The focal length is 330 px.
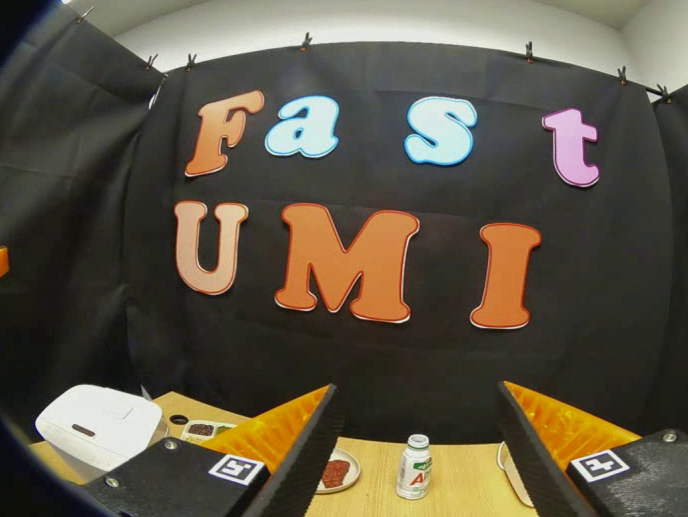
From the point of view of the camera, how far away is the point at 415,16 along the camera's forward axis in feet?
2.780

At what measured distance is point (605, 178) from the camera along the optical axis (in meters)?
0.645

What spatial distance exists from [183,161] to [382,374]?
2.962 ft

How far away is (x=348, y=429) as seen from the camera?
2.557 ft

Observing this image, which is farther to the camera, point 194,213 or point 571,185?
point 194,213

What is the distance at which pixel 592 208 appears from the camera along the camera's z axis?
2.142ft

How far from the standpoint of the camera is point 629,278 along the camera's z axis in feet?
2.014

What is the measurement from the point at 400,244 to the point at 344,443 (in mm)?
598

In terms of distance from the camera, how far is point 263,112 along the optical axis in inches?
32.95

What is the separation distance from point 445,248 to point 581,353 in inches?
19.80

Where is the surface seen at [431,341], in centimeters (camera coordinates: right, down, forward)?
(20.8, 23.4, 74.0)

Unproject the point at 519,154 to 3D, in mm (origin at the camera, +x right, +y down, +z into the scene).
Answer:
(451, -314, 707)

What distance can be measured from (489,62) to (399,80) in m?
0.301

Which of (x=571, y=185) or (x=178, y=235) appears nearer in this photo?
(x=571, y=185)

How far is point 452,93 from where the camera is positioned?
0.752 metres

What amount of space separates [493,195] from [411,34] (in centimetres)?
74.2

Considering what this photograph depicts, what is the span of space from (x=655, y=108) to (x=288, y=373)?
5.038 ft

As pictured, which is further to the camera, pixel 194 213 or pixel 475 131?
pixel 194 213

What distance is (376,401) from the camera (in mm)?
765

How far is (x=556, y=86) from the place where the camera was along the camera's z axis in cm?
68.7

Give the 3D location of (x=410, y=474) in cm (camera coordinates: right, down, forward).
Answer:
(8.7, 42.9, 43.0)
